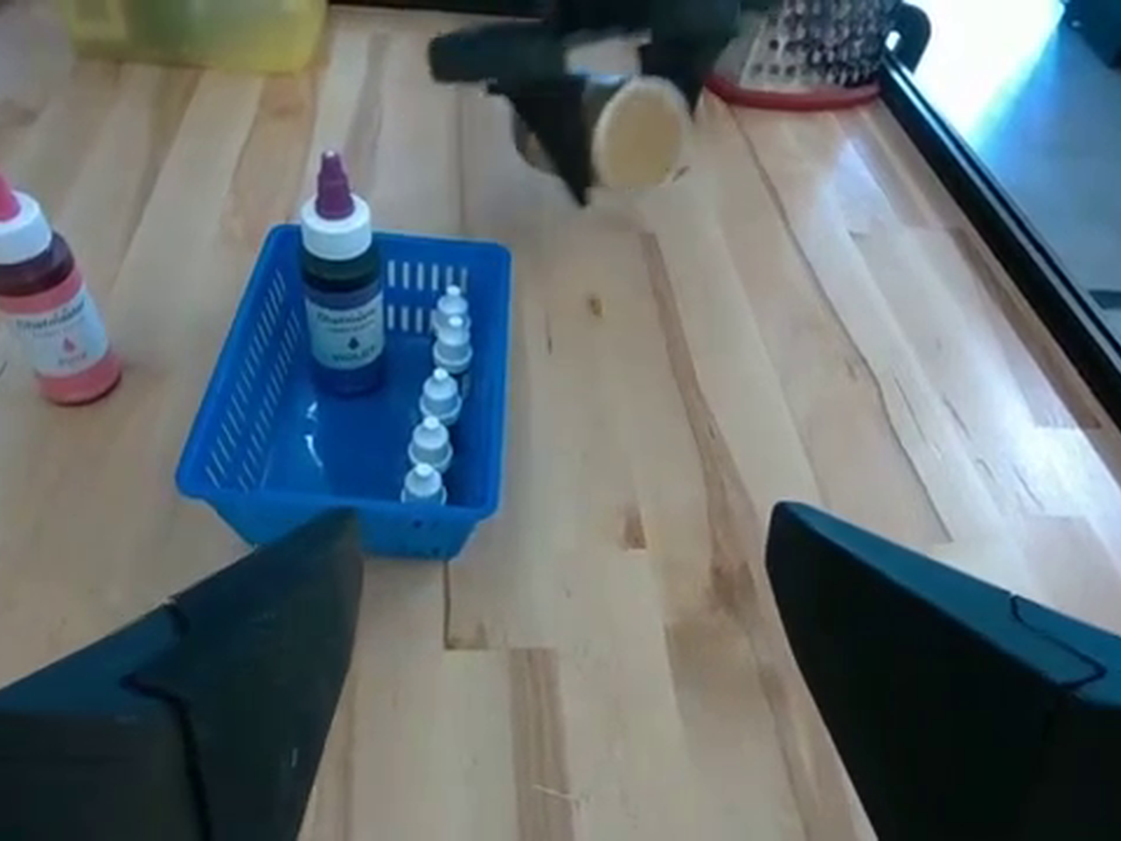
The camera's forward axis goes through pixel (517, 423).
Query: how far is the small purple-tipped bottle from the camera along each axis (x right, y forward, z up)? give three numbers in centimetres.
Result: (-6.8, 30.4, 6.3)
